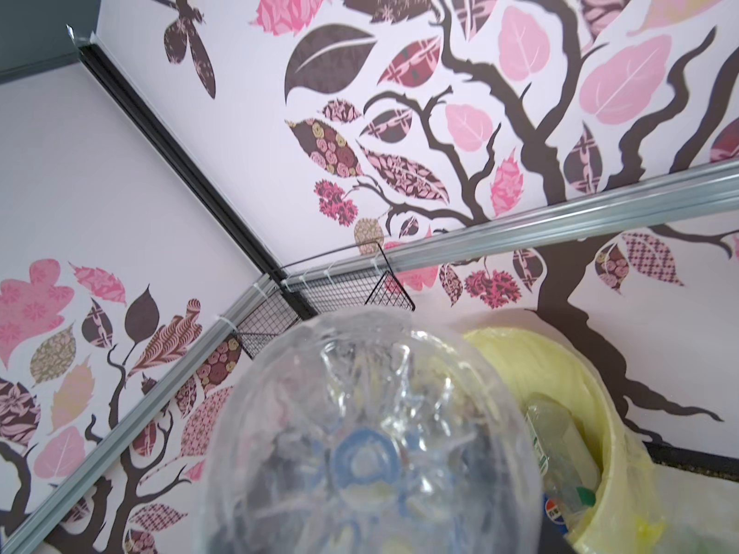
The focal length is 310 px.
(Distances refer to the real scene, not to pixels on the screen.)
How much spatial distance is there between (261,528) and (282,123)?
0.485 m

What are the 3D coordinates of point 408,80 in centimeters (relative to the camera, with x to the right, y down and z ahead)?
(4.4, -20.5, 33.3)

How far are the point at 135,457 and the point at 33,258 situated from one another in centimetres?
34.9

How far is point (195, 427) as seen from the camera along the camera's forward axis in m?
0.641

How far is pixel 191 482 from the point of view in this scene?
0.630 metres

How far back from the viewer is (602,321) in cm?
42.2

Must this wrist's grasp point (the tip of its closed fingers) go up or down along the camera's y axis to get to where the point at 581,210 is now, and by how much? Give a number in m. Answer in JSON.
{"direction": "up", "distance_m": 0.111}

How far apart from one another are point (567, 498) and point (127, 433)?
2.132 feet

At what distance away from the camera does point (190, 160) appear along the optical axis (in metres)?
0.646

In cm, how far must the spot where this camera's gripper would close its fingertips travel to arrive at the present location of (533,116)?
32.4

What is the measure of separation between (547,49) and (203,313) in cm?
69.0

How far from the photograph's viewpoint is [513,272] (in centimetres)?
44.2

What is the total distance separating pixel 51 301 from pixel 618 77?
0.788 metres

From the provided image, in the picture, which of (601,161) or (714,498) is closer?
(601,161)

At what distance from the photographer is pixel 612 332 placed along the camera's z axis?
16.71 inches

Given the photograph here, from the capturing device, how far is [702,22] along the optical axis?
205 millimetres

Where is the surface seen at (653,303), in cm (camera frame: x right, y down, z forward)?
(35.2, 3.0, 36.8)

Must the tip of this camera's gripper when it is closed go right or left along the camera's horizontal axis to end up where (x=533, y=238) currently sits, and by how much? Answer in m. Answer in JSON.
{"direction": "right", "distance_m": 0.183}

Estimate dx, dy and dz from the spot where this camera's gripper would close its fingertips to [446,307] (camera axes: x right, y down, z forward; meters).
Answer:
(0.139, 0.004, 0.472)

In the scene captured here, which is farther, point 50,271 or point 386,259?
point 50,271

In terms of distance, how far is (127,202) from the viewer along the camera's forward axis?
23.33 inches

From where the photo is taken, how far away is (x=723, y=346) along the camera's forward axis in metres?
0.356

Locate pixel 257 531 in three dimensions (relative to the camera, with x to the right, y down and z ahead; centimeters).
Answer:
(-2.6, 5.5, 7.6)

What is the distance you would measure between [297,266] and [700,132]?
65.2 cm

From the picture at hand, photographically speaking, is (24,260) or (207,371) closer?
(24,260)

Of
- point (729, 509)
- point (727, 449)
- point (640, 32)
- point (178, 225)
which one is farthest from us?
point (178, 225)

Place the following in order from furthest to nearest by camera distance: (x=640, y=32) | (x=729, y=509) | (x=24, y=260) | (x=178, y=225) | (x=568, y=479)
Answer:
(x=178, y=225)
(x=24, y=260)
(x=729, y=509)
(x=568, y=479)
(x=640, y=32)
